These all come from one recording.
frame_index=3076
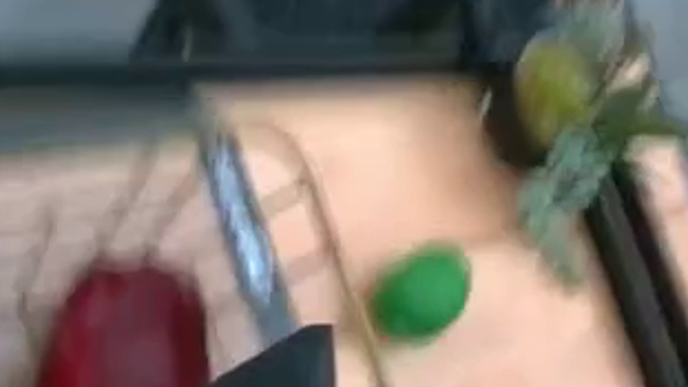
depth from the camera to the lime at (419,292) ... 38.9 centimetres.
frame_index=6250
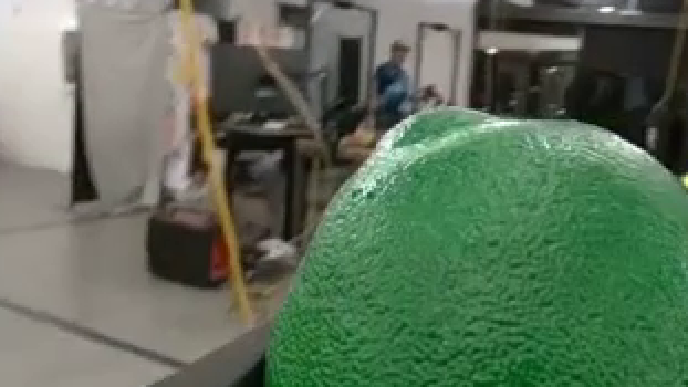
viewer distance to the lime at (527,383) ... 7.3 centimetres.
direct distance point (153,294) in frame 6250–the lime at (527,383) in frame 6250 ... 430.7 centimetres.
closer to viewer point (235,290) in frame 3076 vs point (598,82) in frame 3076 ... Point (235,290) in frame 3076.
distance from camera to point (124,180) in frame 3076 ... 37.5 centimetres.
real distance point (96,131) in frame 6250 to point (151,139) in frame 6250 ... 39.1 centimetres.
